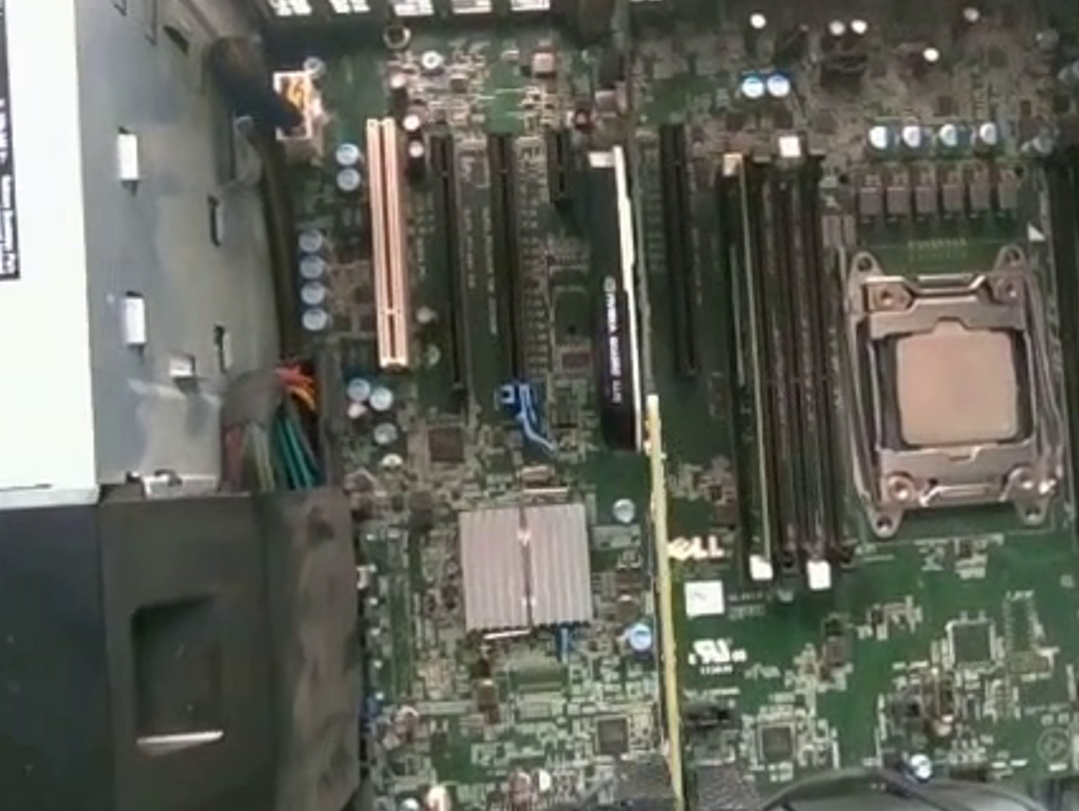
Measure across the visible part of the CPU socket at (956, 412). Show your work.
Physical span: about 8.3 cm
Opposite edges: (947, 276), (963, 506)
Span in pixels = sqrt((963 - 947)^2 + (506 - 276)^2) = 231 px
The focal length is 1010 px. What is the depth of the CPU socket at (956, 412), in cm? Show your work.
Depth = focal length * physical span / span in pixels = 1010 * 8.3 / 231 = 36.3 cm
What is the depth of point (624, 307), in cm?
29.0
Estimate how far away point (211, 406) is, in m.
0.279
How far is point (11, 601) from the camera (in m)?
0.201
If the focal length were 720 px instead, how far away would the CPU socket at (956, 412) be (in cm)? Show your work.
Depth = focal length * physical span / span in pixels = 720 * 8.3 / 231 = 25.9 cm
